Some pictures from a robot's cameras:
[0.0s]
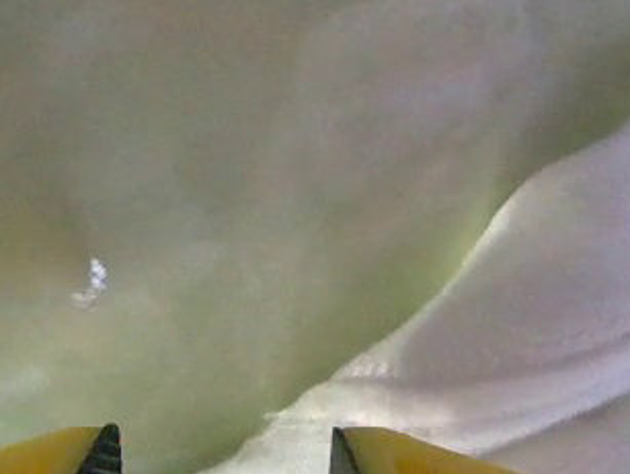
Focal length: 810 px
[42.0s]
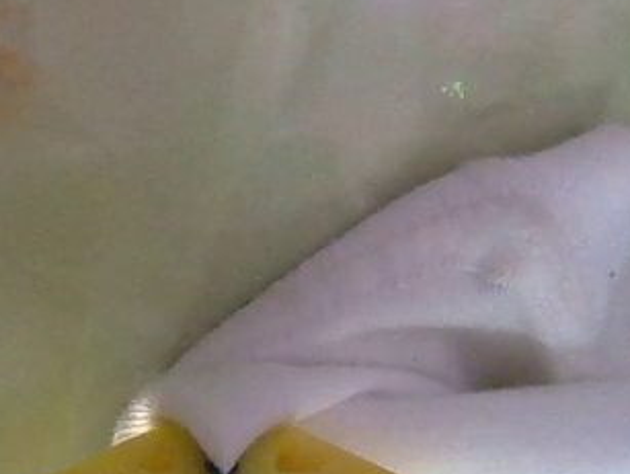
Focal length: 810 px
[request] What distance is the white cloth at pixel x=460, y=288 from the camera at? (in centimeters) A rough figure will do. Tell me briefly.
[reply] About 11 centimetres.
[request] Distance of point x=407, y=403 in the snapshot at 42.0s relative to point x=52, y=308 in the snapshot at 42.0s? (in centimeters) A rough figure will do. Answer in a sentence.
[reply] My estimate is 5 centimetres.
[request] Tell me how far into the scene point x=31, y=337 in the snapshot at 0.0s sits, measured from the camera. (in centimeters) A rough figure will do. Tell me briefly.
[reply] Roughly 9 centimetres.
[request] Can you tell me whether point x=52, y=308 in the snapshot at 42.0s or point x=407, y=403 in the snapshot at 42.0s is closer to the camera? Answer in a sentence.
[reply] Point x=52, y=308 in the snapshot at 42.0s is nearer the lens.
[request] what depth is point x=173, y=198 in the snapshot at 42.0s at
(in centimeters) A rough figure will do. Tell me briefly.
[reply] 9 centimetres or so.
